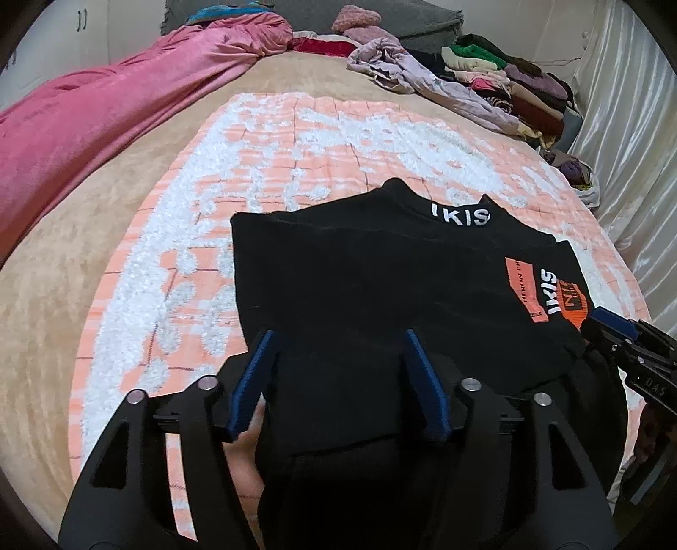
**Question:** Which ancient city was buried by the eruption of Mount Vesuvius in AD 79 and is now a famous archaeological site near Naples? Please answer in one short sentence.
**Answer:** The city was Pompeii.

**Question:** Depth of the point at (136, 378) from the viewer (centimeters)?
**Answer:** approx. 12 centimeters

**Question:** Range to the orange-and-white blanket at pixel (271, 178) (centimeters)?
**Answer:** approx. 26 centimeters

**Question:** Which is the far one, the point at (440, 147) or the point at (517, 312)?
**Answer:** the point at (440, 147)

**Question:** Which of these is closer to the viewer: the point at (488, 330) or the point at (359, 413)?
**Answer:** the point at (359, 413)

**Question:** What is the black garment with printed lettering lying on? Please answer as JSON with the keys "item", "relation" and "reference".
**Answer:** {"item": "black garment", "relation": "on", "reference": "orange-and-white patterned cloth"}

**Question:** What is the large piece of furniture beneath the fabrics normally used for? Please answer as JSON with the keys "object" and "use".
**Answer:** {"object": "bed", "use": "sleeping or resting"}

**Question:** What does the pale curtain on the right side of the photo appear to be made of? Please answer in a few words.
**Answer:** Shiny, satin-like fabric

